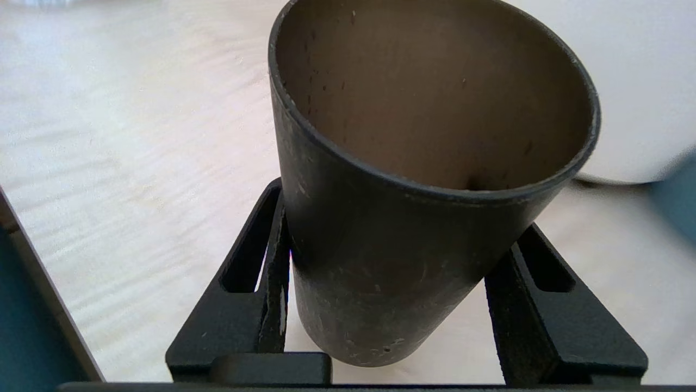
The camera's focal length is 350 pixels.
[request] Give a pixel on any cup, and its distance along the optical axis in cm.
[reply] <391, 273>, 10.3 cm
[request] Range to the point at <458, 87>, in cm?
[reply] The depth at the point at <458, 87> is 14.8 cm.
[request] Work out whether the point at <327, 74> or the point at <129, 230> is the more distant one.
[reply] Comparing the point at <129, 230> and the point at <327, 74>, the more distant object is the point at <129, 230>.
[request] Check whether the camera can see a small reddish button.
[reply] no
